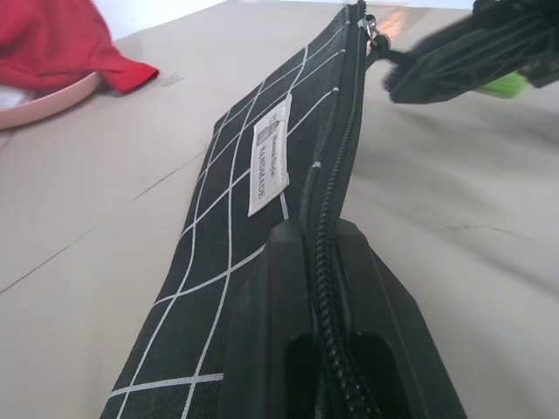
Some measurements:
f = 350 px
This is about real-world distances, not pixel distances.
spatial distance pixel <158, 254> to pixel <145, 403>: 0.101 m.
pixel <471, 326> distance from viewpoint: 0.134 m.
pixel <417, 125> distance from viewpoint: 0.238 m.
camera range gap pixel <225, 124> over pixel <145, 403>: 0.117 m.
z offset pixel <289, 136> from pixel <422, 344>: 0.076 m.
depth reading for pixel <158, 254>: 0.197 m.
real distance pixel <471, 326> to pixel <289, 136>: 0.103 m.
